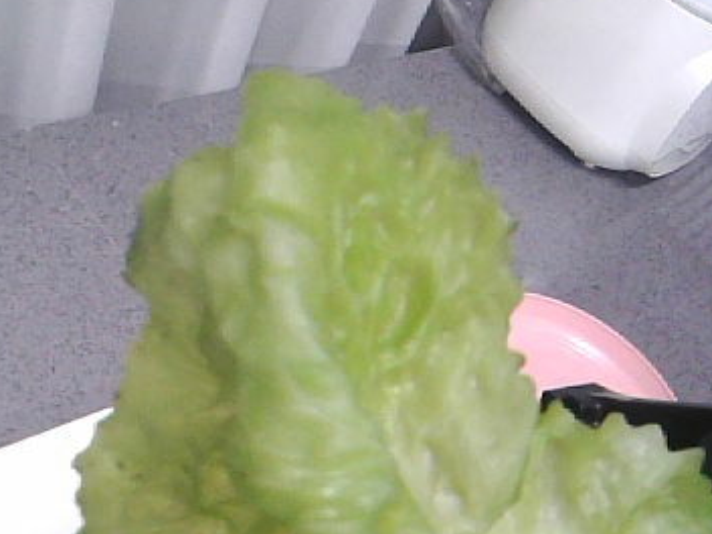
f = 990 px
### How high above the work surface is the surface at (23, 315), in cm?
0.0

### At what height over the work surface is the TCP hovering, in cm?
35.9

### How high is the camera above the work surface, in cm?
46.4

